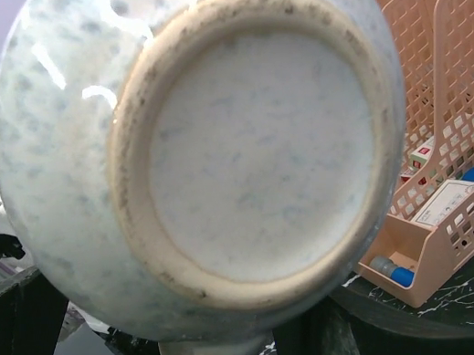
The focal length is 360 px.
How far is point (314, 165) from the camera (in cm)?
6.2
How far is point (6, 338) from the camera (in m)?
0.092
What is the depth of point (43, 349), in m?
0.116
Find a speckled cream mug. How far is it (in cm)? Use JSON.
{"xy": [198, 150], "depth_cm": 5.7}
